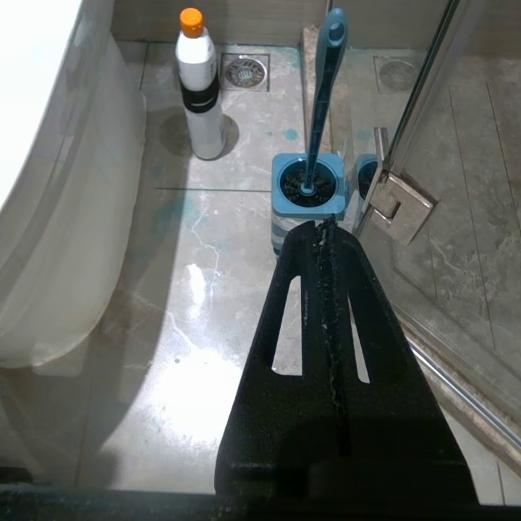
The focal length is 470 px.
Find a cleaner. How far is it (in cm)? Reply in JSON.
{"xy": [196, 55], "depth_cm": 64.1}
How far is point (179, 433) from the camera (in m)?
0.650
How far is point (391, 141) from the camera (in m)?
0.422
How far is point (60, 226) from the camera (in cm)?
53.1
